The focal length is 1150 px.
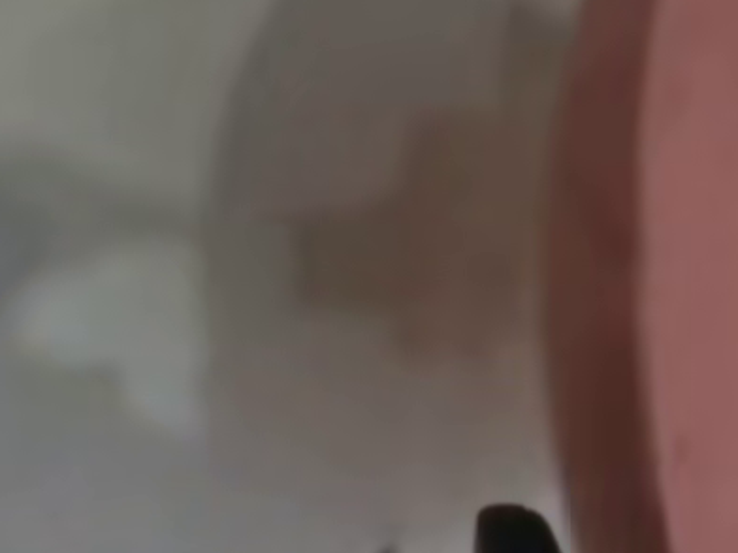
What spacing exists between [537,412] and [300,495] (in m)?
0.068

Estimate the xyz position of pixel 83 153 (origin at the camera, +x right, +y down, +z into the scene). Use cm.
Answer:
(-6.2, -2.7, 25.2)

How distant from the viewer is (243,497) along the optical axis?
10.42 inches

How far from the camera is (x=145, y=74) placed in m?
0.258

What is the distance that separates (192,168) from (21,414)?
0.066m

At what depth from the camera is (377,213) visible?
281 mm

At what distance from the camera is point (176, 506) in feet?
0.846

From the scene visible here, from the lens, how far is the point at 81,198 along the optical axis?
0.251 metres

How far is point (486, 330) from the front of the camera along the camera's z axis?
29.3 centimetres

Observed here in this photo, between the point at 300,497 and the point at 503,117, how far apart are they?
4.29 inches

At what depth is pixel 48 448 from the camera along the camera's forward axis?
247 mm

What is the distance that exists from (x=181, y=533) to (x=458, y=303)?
3.48 inches

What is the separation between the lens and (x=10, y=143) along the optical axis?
0.245 metres

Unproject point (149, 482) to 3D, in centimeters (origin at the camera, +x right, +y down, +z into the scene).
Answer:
(-4.9, 4.6, 25.6)

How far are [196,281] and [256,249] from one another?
16 mm

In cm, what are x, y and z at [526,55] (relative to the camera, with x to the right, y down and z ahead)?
(4.0, -5.7, 30.0)

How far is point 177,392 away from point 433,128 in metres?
0.091

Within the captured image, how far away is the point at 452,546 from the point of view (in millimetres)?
287
